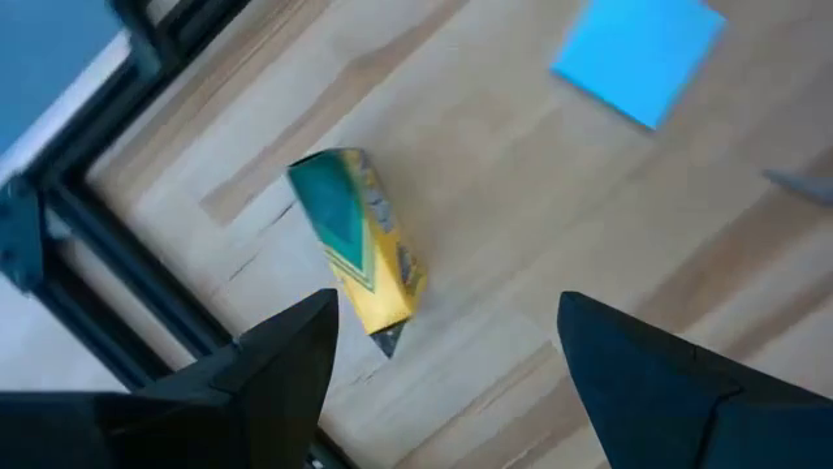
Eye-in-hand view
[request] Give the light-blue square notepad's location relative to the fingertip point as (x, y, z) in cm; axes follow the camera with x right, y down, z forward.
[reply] [13.1, -14.5, 15.6]
